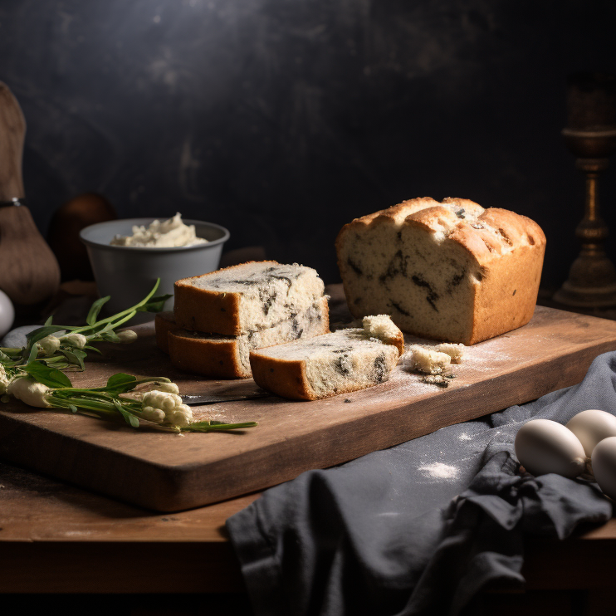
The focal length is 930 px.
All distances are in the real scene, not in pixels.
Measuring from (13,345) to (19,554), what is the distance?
1012mm

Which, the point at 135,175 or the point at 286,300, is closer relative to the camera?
the point at 286,300

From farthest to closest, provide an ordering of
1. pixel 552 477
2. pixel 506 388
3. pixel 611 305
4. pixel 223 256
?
pixel 223 256, pixel 611 305, pixel 506 388, pixel 552 477

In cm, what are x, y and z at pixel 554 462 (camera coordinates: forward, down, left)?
(183, 30, -48)

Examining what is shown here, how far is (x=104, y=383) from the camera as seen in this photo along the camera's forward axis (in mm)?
2263

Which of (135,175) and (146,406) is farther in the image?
(135,175)

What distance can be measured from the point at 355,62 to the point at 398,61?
0.20m

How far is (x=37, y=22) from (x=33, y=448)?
8.78ft

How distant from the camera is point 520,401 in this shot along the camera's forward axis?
94.8 inches

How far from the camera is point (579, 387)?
7.44 feet

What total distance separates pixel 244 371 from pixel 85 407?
462mm

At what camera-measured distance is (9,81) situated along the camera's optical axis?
4.07m

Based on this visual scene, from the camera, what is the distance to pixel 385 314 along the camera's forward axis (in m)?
2.74

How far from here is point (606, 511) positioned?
1725 millimetres

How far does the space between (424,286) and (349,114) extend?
1886 millimetres

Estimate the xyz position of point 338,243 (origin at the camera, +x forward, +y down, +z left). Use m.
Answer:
(2.82, -0.20, -0.09)

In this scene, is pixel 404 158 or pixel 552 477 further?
pixel 404 158

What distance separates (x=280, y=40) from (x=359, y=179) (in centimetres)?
74

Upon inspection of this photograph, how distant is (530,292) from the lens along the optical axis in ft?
9.10

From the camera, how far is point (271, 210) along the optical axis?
4425mm

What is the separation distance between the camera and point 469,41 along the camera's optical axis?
4.19 m

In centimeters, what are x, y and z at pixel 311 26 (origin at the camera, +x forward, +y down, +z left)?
(425, -130, -2)

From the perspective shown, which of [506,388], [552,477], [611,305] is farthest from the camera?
[611,305]
